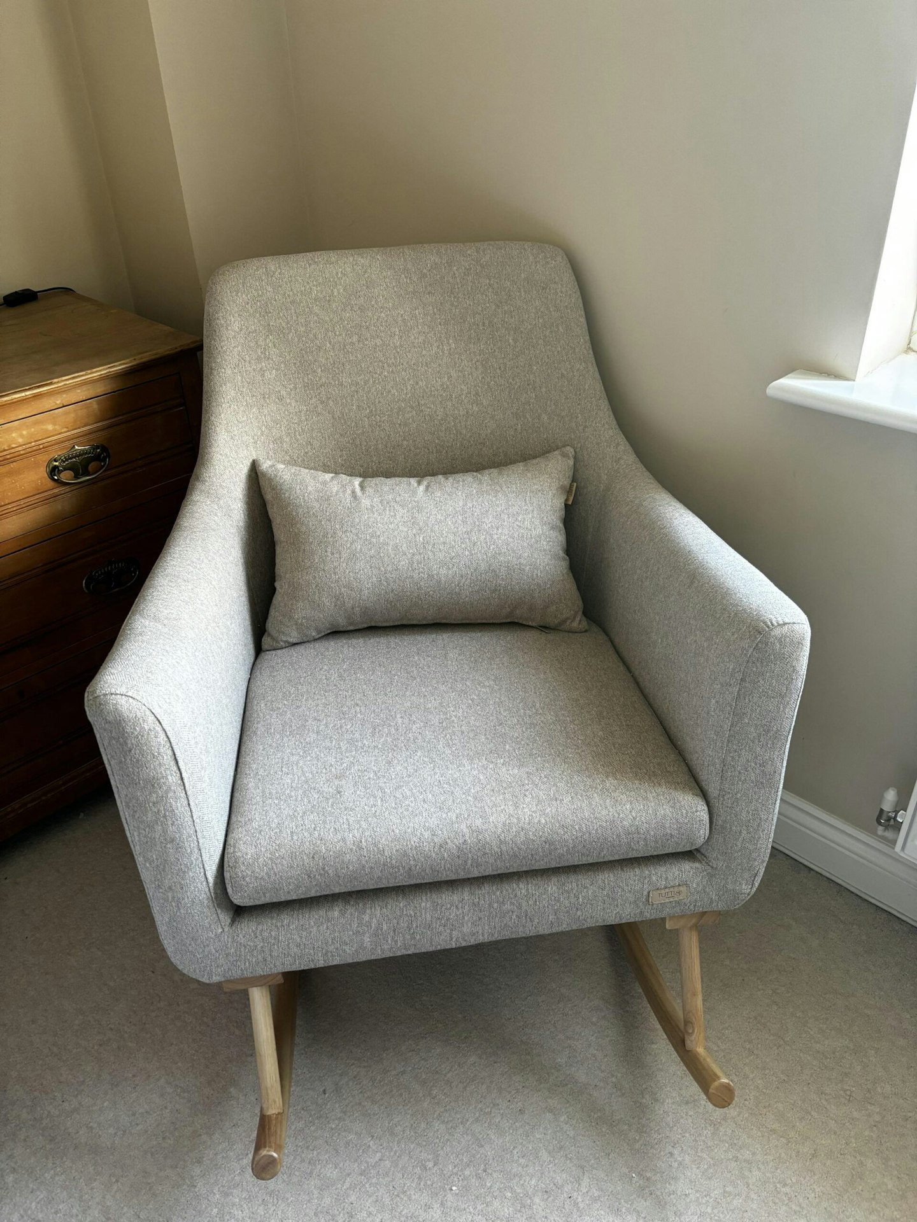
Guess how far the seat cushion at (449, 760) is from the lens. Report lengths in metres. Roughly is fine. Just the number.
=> 1.7
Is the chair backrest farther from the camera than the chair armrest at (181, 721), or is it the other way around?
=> chair backrest
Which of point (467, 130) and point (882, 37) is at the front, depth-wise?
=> point (882, 37)
